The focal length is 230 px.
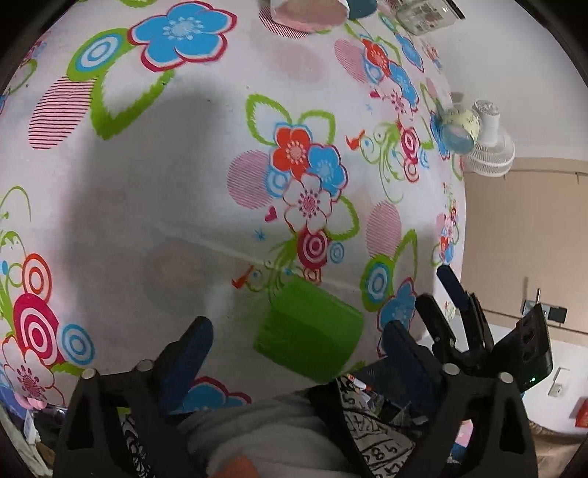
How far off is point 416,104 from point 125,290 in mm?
378

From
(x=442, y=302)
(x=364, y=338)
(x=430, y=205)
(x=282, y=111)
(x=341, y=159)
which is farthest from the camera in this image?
(x=442, y=302)

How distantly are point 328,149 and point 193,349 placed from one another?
16.2cm

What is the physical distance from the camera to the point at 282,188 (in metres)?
0.146

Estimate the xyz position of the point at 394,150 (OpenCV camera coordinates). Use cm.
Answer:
(10.5, -11.3, 20.5)

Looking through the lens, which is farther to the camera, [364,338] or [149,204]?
[364,338]

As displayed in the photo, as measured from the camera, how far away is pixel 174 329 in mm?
119

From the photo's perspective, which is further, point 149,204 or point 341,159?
point 341,159

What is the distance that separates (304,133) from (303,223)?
2.67 inches

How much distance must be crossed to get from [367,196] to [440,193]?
170mm

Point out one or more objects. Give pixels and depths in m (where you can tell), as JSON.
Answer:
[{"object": "flowered tablecloth", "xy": [205, 153], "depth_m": 0.118}, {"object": "green cup", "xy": [309, 334]}]

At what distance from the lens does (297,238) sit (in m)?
0.157

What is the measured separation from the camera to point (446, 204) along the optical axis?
28.5cm

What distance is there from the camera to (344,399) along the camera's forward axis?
0.991ft

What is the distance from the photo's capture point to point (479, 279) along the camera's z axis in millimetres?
930

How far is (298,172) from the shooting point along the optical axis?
5.95 inches

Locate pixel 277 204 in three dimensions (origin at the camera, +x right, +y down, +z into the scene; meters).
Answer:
(-0.012, -0.034, 0.146)

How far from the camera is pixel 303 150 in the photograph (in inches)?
5.93
